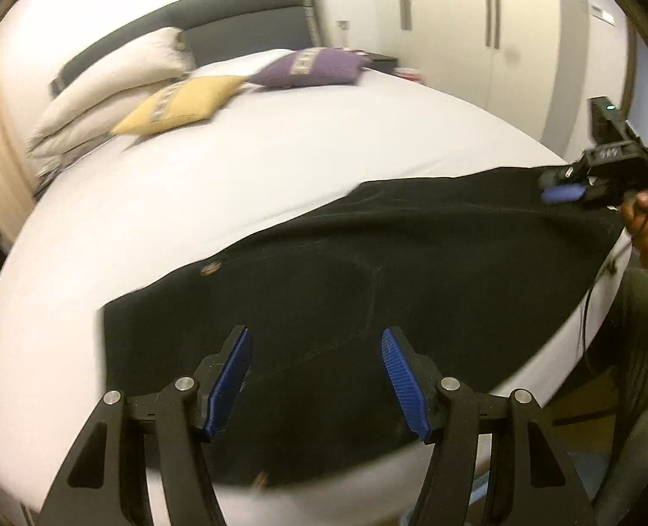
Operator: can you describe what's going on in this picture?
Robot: a gripper with blue pads is reaching over a bed with a white sheet, where a piece of black fabric is spread out. another gripper device is at the right edge near a person's hand. cushions and folded bedding sit near the headboard, with pale cupboards in the background.
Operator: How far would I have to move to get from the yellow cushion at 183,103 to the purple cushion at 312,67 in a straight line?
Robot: Somewhere around 47 cm.
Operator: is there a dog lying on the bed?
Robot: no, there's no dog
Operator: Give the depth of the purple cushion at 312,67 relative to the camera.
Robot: Approximately 76 cm.
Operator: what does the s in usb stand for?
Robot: serial
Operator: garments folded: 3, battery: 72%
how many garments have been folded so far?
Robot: 3 garments have been folded so far.
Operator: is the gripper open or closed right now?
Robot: it's open
